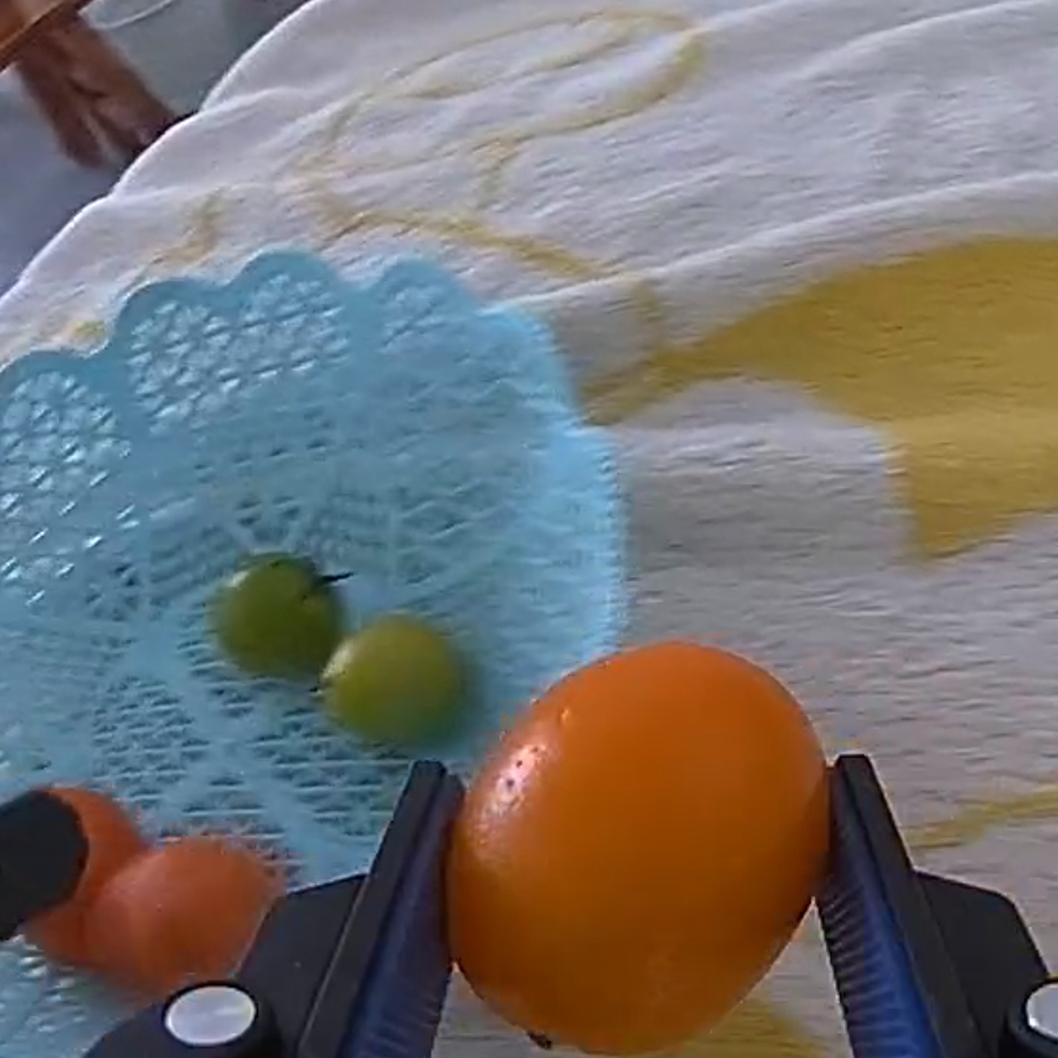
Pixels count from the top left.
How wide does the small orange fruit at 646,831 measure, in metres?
0.033 m
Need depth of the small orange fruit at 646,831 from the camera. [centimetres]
9.8 cm
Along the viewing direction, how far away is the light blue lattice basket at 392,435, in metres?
0.278 m
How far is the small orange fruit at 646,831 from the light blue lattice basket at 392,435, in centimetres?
19.5 cm
